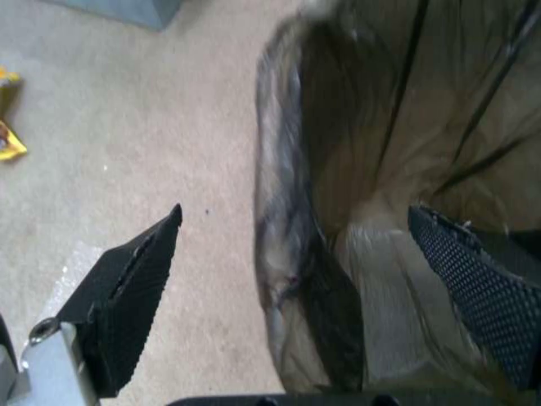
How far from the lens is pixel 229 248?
368 millimetres

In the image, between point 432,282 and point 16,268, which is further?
point 16,268

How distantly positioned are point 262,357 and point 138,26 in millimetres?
516

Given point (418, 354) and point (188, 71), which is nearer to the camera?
point (418, 354)

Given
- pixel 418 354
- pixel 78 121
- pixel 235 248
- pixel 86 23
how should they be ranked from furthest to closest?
pixel 86 23 → pixel 78 121 → pixel 235 248 → pixel 418 354

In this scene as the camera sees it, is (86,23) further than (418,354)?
Yes

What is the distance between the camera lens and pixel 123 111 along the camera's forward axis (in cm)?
46.2

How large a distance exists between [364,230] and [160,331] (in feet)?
0.891

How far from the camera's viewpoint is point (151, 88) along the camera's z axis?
0.477m

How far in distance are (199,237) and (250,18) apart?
32.9cm

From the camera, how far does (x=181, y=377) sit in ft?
1.073

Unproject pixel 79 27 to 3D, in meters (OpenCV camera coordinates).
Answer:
(-0.378, -0.269, 0.545)

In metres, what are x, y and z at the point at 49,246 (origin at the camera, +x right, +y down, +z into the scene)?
(-0.314, 0.040, 0.391)

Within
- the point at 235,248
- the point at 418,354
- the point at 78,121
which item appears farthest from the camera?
the point at 78,121

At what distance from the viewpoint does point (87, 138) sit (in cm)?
44.9

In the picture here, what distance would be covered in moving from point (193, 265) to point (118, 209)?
5.37 inches

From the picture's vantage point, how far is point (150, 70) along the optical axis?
19.46 inches

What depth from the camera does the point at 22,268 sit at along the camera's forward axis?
0.385 m

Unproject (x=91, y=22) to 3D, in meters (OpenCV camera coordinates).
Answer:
(-0.356, -0.278, 0.548)

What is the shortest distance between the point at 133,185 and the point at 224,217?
14.9 centimetres

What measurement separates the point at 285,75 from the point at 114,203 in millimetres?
376

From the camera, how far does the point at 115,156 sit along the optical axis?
433 mm

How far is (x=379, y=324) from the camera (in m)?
0.308
